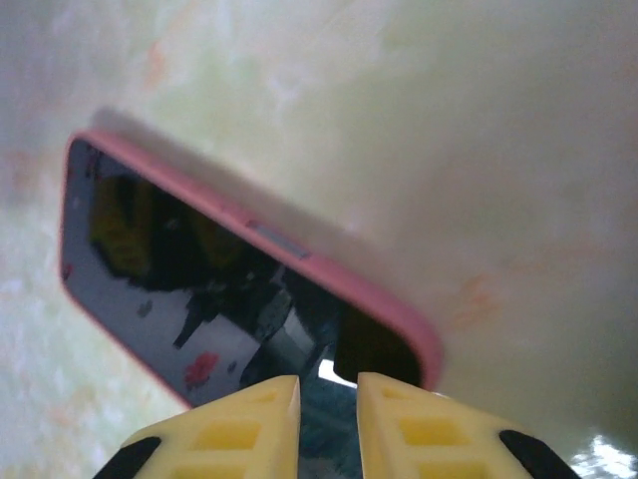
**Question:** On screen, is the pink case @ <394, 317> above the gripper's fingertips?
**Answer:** Yes.

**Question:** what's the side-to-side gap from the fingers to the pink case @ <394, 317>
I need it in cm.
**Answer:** Right 1.5cm.

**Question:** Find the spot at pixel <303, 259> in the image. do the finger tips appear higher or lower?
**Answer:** Lower.

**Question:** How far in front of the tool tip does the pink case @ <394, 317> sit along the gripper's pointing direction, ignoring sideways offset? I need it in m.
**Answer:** 0.006m.

